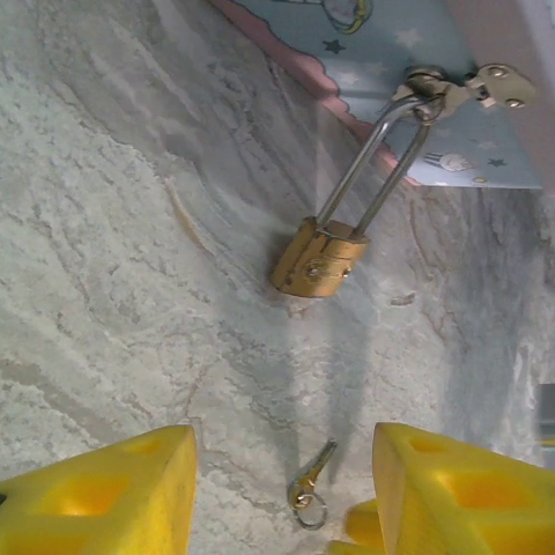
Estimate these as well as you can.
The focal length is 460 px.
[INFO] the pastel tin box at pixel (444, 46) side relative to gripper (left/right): right
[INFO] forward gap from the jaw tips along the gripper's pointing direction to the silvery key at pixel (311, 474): 7 centimeters
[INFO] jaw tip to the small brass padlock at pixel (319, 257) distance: 7 centimeters
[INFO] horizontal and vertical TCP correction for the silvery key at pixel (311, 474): right 1 centimeter; down 9 centimeters
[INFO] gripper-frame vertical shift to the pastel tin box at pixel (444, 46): up 8 centimeters
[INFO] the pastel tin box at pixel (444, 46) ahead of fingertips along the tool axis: 6 centimeters
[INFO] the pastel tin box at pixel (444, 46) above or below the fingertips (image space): above
